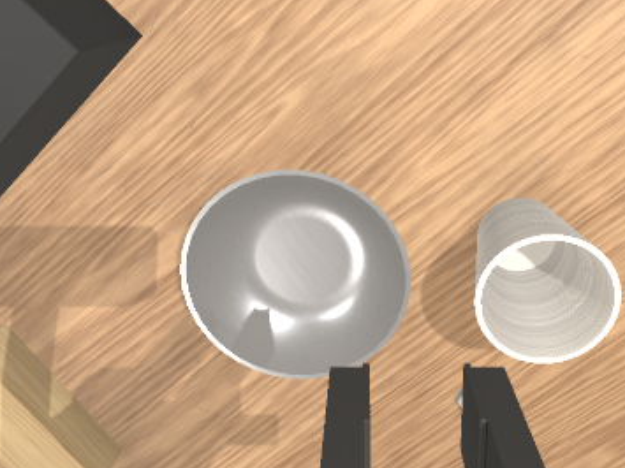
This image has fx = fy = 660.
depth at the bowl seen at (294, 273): 41.2 cm
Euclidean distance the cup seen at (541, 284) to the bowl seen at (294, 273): 14.8 cm
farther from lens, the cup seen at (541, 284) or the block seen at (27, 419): the block
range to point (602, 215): 37.7 cm
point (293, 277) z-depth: 41.3 cm
